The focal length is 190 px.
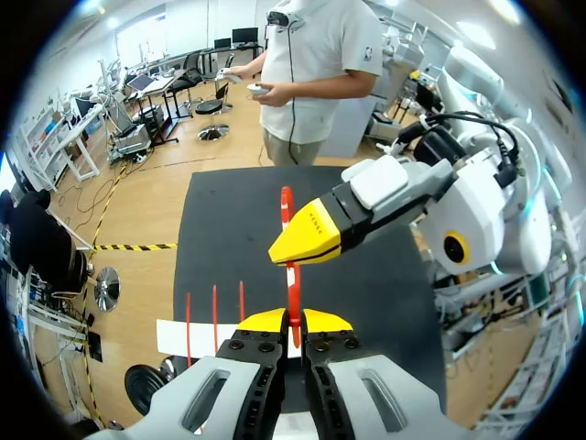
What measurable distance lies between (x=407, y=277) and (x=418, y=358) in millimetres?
241

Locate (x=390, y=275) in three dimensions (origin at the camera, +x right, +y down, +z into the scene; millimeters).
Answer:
(250, 131, 468)

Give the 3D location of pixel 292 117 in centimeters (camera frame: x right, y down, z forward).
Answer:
(-1.7, -38.6, 61.1)

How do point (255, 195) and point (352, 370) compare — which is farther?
point (255, 195)

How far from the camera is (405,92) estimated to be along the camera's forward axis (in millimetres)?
2007

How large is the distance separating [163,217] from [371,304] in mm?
1581

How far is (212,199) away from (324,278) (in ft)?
1.231

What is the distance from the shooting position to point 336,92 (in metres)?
0.446

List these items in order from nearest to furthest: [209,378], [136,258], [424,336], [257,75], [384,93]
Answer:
[209,378] < [424,336] < [136,258] < [384,93] < [257,75]

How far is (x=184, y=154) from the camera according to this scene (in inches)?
67.51

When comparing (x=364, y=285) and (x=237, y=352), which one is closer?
(x=237, y=352)

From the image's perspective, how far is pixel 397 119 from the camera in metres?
2.432

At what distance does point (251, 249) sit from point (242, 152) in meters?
1.624

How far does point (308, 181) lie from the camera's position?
0.596m

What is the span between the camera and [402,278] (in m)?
0.467

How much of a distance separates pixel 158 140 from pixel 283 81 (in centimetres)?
217.5

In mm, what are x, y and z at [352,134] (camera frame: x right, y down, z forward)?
(515, -872, 1636)

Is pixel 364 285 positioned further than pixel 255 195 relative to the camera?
No

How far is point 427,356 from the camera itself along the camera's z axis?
1.155ft

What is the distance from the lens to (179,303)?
0.363 m

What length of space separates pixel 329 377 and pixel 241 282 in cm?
38.4

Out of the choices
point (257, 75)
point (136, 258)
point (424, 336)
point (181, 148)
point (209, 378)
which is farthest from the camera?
point (257, 75)

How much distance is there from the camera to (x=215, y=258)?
434mm
